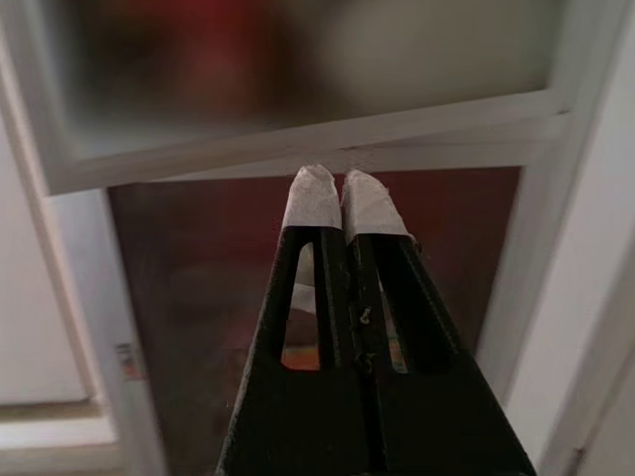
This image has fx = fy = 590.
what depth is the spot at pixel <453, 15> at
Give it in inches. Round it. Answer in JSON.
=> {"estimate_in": 27}
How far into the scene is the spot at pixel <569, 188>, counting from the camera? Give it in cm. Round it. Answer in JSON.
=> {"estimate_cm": 78}
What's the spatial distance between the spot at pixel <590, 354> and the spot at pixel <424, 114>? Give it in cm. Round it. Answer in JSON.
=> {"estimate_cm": 37}
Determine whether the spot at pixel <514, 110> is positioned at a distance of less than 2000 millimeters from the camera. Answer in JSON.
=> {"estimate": true}
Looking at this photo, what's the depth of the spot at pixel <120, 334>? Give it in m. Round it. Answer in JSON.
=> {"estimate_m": 0.90}
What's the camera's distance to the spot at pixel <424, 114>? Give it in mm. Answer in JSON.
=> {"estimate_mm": 736}
